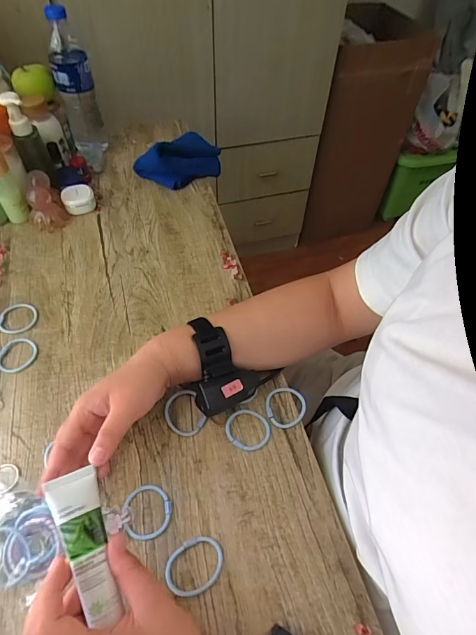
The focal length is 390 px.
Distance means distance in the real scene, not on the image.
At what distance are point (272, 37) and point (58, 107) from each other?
2.226 ft

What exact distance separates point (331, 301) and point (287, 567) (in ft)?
0.89

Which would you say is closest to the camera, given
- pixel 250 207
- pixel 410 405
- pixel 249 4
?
pixel 410 405

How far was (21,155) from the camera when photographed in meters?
0.63

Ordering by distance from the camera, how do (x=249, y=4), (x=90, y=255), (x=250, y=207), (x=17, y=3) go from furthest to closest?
(x=250, y=207) → (x=249, y=4) → (x=17, y=3) → (x=90, y=255)

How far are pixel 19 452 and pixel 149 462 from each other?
0.457ft

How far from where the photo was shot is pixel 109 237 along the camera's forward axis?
2.041ft

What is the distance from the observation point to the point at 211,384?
16.14 inches

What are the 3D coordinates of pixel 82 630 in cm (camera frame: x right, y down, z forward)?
(-9.7, 19.6, 24.3)

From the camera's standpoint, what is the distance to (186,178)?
70.9 cm

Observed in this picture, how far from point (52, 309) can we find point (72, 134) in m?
0.41

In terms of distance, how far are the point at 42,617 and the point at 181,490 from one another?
0.552 ft

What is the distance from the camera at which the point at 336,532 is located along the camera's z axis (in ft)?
1.23

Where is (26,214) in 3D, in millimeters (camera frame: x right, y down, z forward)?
(-347, -169, 636)

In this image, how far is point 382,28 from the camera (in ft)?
4.58

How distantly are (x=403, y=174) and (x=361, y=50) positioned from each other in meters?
0.55

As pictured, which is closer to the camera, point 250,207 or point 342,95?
point 342,95

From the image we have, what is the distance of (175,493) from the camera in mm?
392

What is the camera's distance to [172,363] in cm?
40.4

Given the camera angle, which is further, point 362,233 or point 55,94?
point 362,233

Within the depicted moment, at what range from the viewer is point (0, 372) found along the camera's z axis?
46.9 centimetres

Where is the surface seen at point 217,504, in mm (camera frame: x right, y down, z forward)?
(-21, 186, 386)

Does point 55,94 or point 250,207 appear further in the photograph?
point 250,207
